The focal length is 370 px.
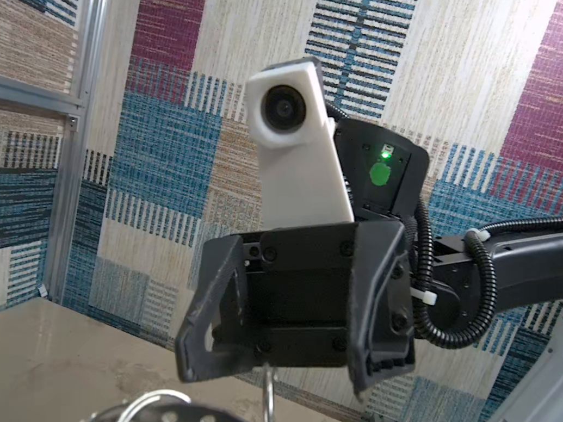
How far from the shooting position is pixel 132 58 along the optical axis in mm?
728

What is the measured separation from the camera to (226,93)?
0.704 metres

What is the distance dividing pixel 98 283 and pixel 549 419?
2.622 ft

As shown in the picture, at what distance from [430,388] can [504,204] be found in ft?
1.137

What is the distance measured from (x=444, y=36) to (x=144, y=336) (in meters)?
0.795

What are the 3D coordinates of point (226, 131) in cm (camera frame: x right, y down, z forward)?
(-10.8, -14.0, 71.1)

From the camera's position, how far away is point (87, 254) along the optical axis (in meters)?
0.789

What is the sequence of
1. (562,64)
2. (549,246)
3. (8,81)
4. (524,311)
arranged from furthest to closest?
1. (524,311)
2. (562,64)
3. (8,81)
4. (549,246)

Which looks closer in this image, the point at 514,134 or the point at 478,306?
the point at 478,306

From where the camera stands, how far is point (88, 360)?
1.981ft

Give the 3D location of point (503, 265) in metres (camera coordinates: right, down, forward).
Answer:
(0.177, 0.042, 0.299)

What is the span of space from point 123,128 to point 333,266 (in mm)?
686

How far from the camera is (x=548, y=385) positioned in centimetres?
36.5

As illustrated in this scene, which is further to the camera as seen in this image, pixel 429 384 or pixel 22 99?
pixel 429 384

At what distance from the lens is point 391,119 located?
0.661 metres

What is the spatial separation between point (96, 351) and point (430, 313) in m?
0.598

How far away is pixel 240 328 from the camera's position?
18.0 cm

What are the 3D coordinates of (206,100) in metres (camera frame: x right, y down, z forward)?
(-0.146, -0.196, 0.712)

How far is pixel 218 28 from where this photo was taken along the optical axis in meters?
0.695

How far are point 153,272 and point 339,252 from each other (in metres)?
0.667

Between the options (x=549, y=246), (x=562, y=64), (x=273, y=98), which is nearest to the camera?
(x=273, y=98)

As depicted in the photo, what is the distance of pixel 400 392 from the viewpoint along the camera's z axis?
70.7 centimetres

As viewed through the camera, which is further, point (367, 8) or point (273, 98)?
point (367, 8)
